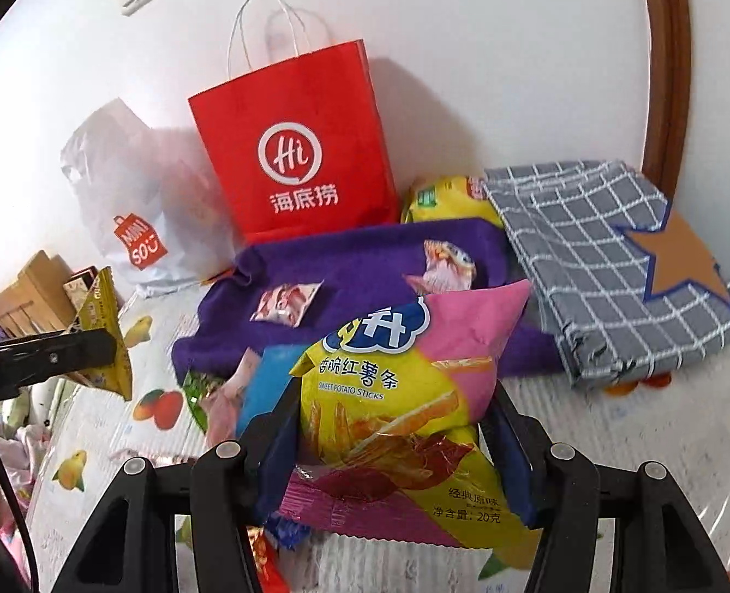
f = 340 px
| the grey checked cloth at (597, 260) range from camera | 30 centimetres |
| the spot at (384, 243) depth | 43 centimetres |
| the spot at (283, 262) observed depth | 46 centimetres |
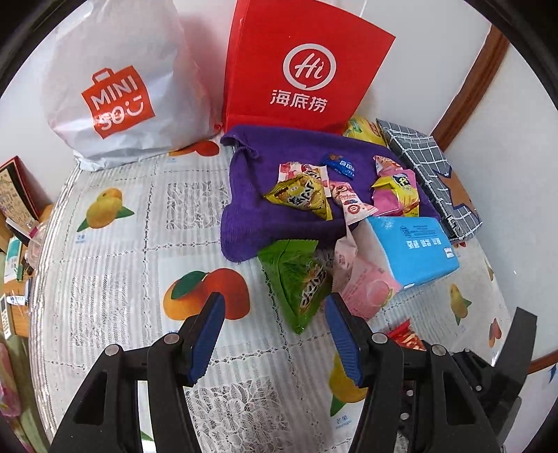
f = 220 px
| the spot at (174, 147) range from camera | 28 centimetres |
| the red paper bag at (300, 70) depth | 24 centimetres |
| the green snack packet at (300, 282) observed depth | 18 centimetres |
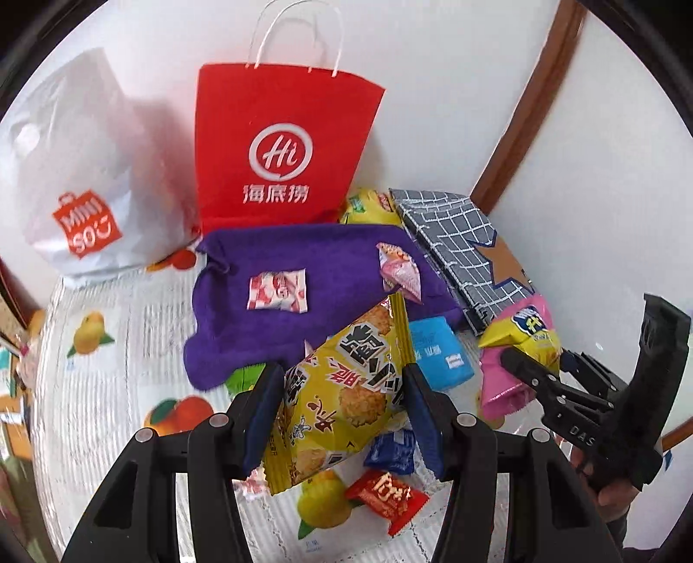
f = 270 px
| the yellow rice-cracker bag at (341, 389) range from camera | 10 centimetres |
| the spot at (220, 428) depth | 7 centimetres |
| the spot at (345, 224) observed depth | 43 centimetres |
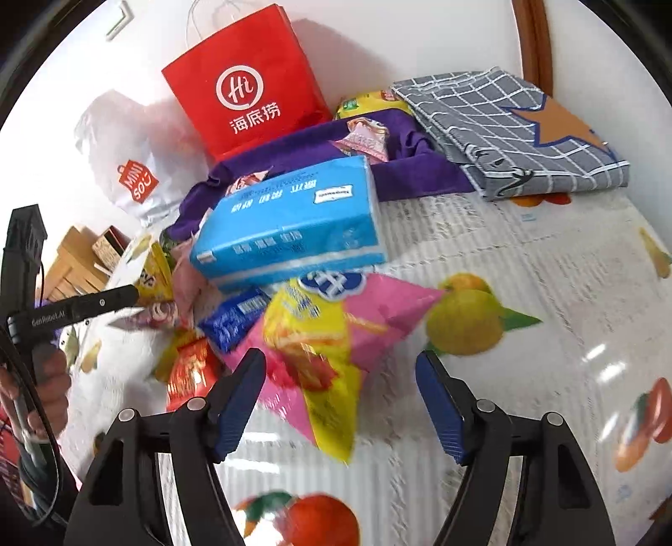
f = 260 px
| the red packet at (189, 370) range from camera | 15 centimetres |
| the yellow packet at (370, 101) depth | 36 centimetres |
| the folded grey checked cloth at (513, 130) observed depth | 24 centimetres |
